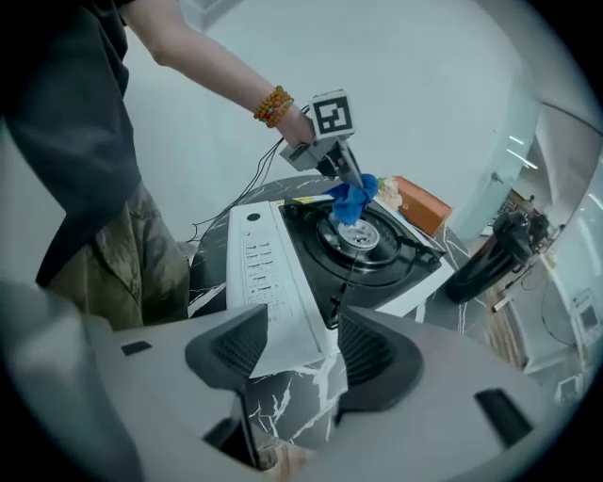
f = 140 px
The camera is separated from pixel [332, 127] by 182 mm.
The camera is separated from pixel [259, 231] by 206 mm.
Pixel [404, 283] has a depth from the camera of 153 mm.
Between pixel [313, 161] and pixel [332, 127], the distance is 75 mm.
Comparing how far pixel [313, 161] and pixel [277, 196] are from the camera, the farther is pixel [277, 196].
